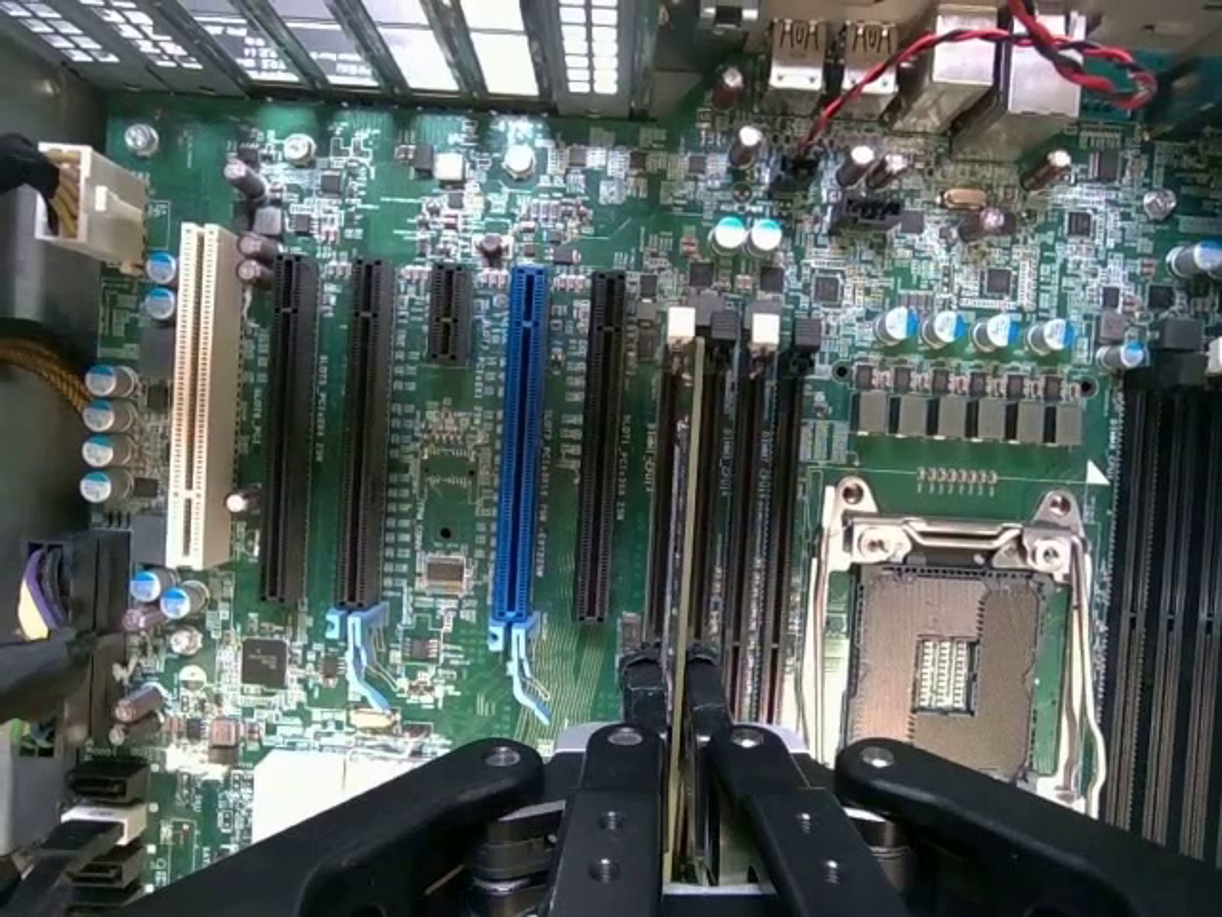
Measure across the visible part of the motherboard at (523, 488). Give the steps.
Physical size: about 26.4 cm
Endpoints: (125, 491), (1114, 484)
Apparent size = sqrt((1114 - 125)^2 + (491 - 484)^2) = 989 px
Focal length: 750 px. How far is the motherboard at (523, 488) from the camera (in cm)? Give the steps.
Distance = focal length * physical size / apparent size = 750 * 26.4 / 989 = 20.0 cm
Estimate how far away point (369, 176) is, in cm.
19.7
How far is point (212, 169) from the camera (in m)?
0.196
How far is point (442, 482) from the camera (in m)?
0.199
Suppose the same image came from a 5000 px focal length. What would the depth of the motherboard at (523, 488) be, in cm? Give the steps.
Distance = focal length * physical size / apparent size = 5000 * 26.4 / 989 = 133.5 cm
